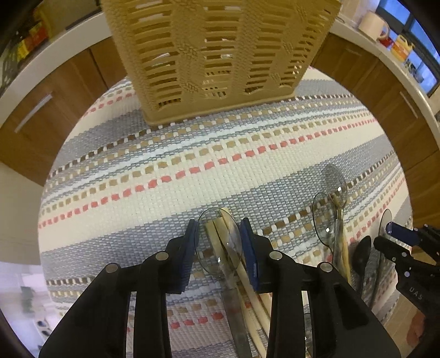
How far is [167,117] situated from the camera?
0.153 meters

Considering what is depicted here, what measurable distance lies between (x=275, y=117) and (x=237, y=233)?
0.422 ft

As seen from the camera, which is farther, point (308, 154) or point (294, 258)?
point (308, 154)

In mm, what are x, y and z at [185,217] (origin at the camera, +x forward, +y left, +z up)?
(133, 28, -28)

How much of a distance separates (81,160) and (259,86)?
0.681 feet

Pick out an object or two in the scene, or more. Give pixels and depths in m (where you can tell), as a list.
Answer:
- tan slotted basket [220,55]: 0.101 m
- clear spoon [220,242]

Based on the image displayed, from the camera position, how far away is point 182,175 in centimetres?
14.2

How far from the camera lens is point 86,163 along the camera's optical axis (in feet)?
0.457

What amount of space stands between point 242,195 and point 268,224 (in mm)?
33

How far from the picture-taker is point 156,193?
0.448 ft

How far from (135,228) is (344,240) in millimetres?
199

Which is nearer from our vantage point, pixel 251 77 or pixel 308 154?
pixel 251 77

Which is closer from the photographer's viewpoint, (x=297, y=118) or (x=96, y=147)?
(x=96, y=147)

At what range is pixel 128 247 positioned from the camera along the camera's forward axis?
12.1cm

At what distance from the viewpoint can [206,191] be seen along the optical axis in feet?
0.459

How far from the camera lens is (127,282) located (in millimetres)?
62

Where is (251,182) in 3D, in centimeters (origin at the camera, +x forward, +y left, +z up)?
(14.5, -2.7, 0.0)

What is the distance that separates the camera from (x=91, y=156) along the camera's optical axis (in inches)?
5.57
